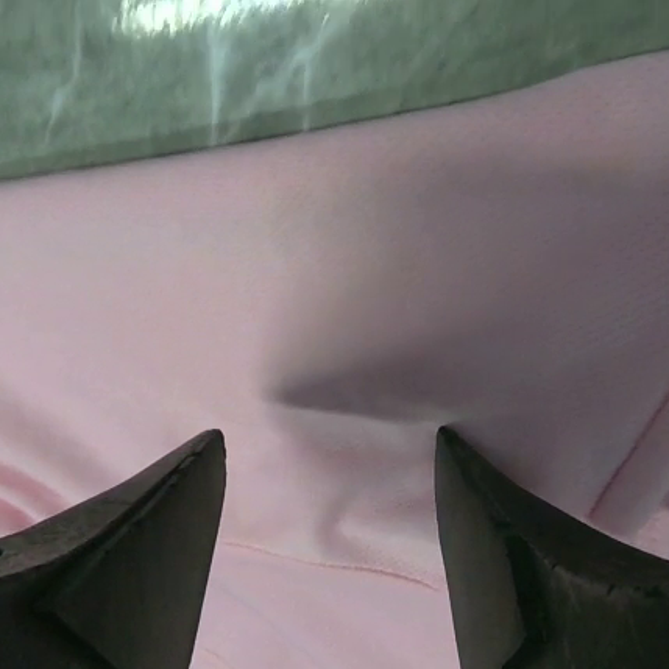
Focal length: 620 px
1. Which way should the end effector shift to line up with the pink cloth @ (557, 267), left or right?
right
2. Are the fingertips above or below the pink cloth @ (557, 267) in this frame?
below
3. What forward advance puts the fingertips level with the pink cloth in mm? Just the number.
10
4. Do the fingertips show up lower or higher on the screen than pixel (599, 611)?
higher
